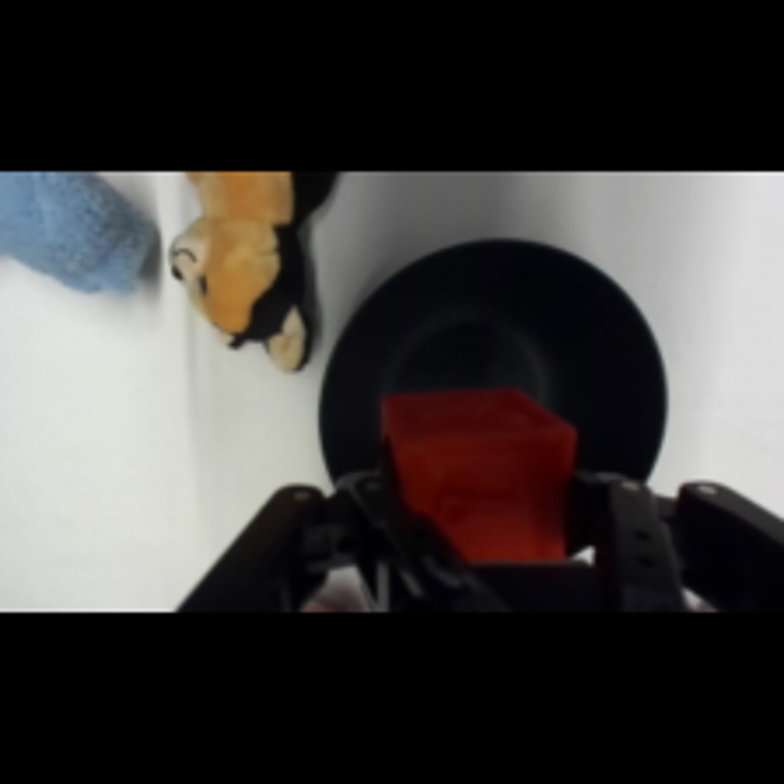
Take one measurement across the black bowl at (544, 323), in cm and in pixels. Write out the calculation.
Physical size ≈ 16.2 cm
Opposite edges: (334, 360), (659, 360)
Apparent size = 659 - 334 = 325 px
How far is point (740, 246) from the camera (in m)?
0.26
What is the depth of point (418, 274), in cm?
20.8
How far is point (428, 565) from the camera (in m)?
0.08
